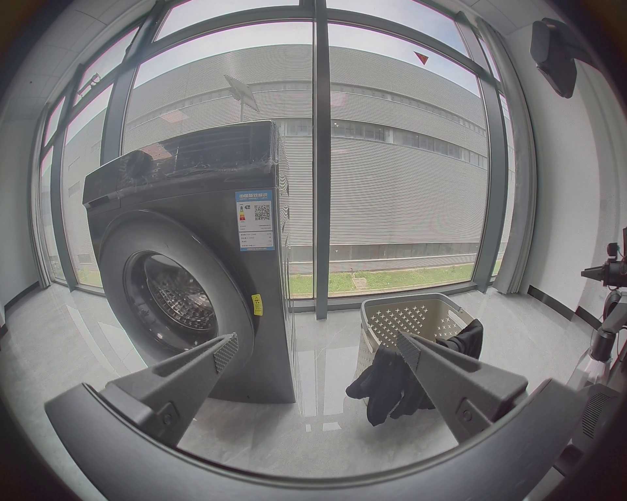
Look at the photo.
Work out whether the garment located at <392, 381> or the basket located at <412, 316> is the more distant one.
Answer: the basket
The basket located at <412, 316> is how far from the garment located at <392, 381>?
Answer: 0.349 meters
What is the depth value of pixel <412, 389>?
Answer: 0.301 meters
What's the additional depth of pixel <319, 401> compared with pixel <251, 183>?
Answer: 0.233 meters
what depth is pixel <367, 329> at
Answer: 0.452 meters
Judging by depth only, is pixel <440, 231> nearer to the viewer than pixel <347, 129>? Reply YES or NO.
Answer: NO
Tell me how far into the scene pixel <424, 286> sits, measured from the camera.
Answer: 1.175 meters
